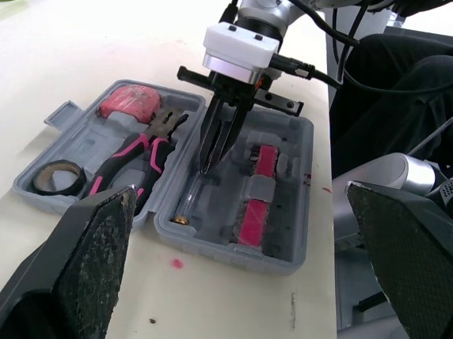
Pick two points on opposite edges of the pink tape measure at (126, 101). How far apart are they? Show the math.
Physical size ≈ 6.1 cm
Opposite edges: (105, 98), (160, 107)
Size in pixels = √((160 - 105)² + (107 - 98)²) = 56 px
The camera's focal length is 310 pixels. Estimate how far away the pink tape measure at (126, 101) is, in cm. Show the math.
Distance = focal length · physical size / size in pixels = 310 · 6.1 / 56 = 33.8 cm
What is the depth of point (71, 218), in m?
0.071
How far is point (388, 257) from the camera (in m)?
0.082
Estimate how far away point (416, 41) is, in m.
0.822
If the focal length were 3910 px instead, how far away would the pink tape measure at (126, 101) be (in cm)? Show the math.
Distance = focal length · physical size / size in pixels = 3910 · 6.1 / 56 = 425.9 cm
